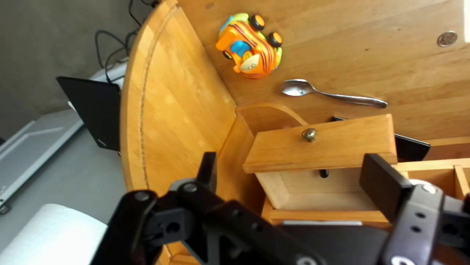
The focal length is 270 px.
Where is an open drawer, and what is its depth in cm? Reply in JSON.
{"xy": [334, 141], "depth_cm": 37.2}
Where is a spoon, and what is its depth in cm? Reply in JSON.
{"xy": [334, 96], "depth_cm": 54.0}
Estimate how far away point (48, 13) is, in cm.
178.2
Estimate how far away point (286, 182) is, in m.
0.474
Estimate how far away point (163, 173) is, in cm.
42.0
